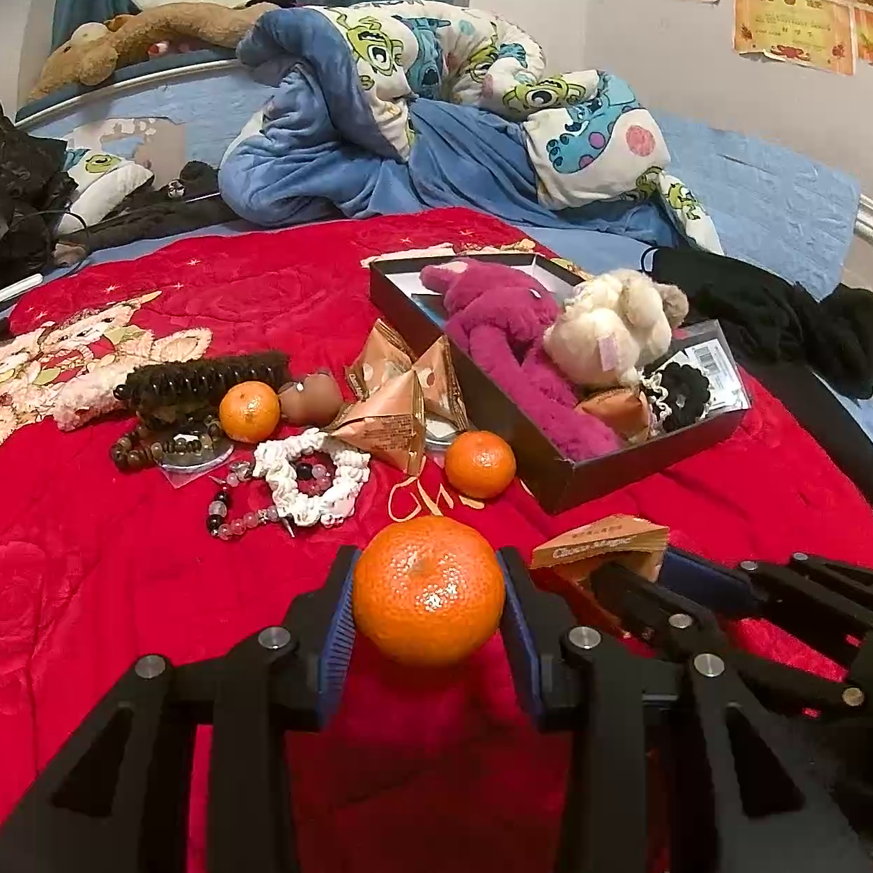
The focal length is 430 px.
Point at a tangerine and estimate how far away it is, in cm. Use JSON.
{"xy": [249, 409], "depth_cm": 23.8}
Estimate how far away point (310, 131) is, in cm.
66.3
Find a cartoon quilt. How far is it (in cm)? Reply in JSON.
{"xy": [388, 113], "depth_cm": 67.8}
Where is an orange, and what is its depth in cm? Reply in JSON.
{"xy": [426, 591], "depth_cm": 9.0}
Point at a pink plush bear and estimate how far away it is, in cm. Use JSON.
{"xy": [500, 311], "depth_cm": 27.8}
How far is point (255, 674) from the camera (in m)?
0.063
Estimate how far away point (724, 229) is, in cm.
77.5
